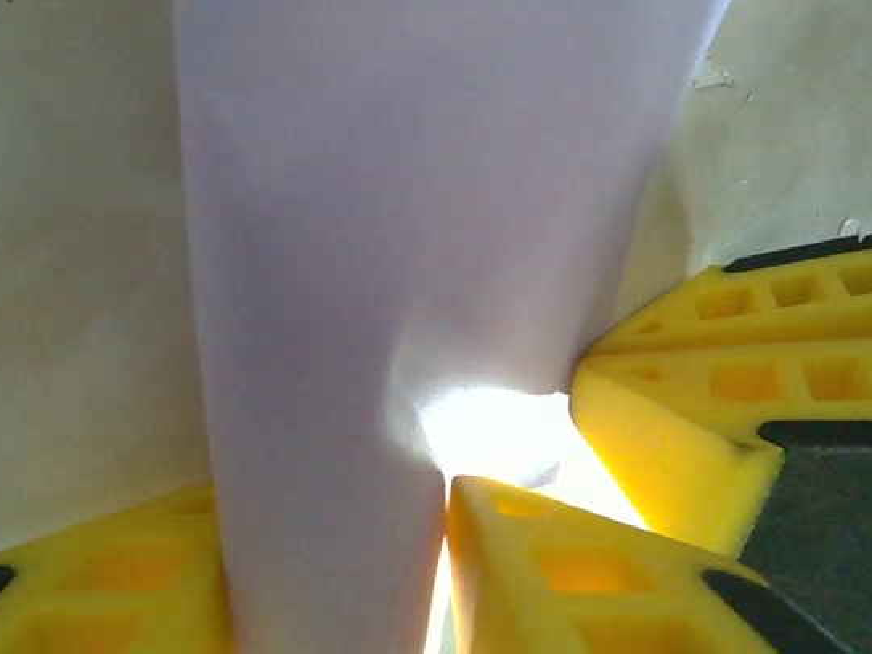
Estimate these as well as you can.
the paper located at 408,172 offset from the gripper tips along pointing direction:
0.013 m
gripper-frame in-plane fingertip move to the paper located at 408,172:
right 0.007 m, up 0.047 m
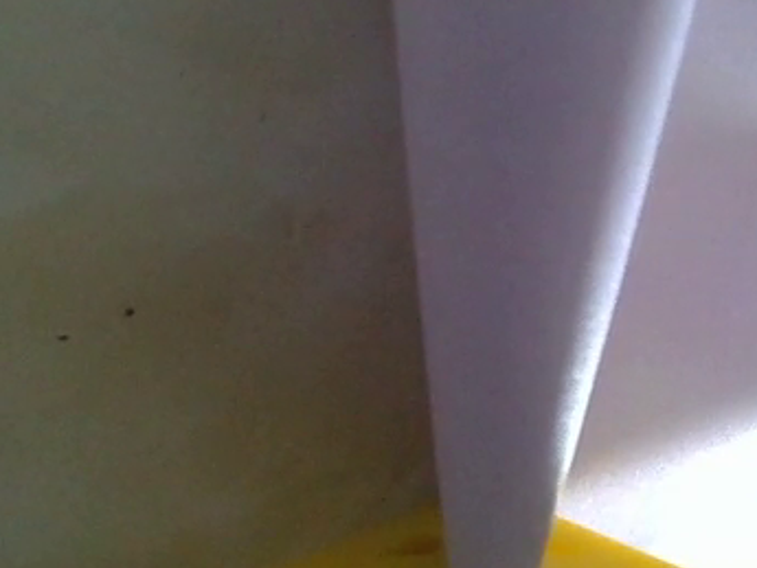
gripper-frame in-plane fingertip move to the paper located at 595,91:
right 0.009 m, up 0.050 m
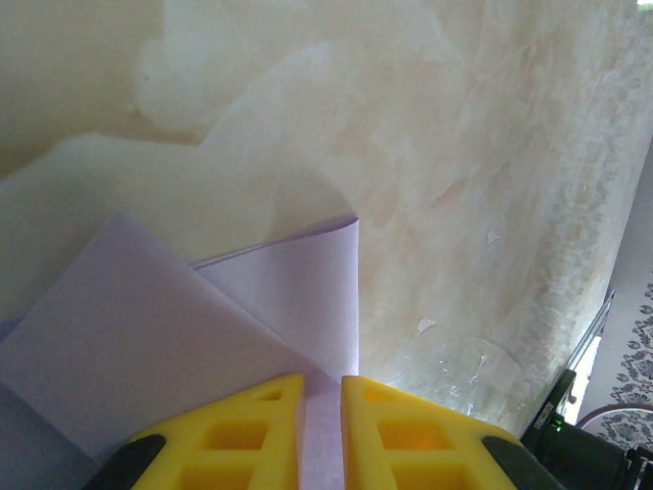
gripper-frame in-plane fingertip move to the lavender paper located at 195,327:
left 0.022 m, up 0.030 m
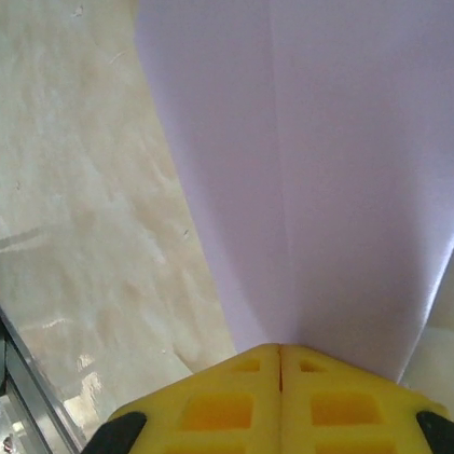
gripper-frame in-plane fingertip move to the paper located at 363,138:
right 0.015 m, up 0.050 m
